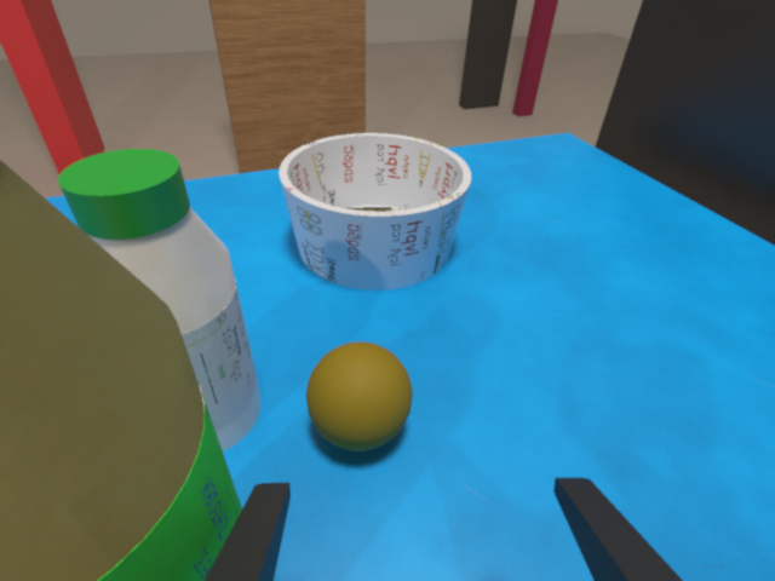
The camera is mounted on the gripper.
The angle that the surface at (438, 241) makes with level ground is 82 degrees.
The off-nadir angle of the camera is 51 degrees.
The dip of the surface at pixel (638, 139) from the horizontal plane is 90 degrees.
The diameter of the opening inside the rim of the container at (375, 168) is 100 mm.
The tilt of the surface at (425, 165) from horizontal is 83 degrees.
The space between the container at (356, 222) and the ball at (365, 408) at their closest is 66 mm.
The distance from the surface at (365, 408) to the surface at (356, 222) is 101 mm.
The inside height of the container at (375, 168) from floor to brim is 48 mm.
